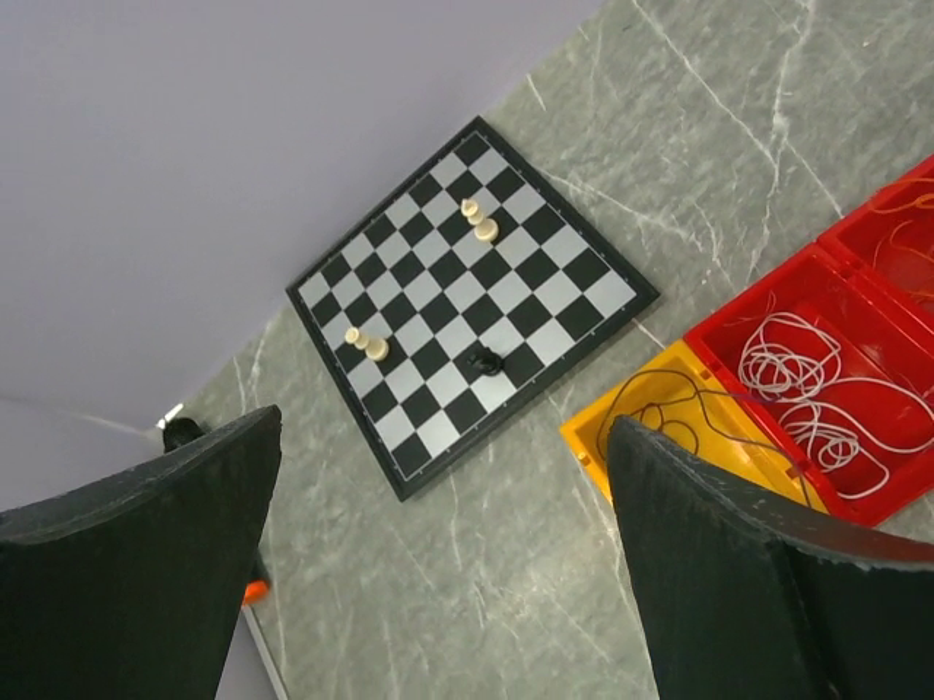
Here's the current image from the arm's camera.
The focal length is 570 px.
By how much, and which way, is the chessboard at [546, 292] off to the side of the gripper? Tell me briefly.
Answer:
Maybe 0.082 m to the right.
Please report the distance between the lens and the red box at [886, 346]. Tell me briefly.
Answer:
Looks like 0.417 m.
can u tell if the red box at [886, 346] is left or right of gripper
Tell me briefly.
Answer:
My answer: right.
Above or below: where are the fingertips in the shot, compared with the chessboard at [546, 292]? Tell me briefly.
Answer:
The fingertips appear below the chessboard at [546, 292] in the shot.
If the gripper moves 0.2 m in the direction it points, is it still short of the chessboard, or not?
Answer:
yes
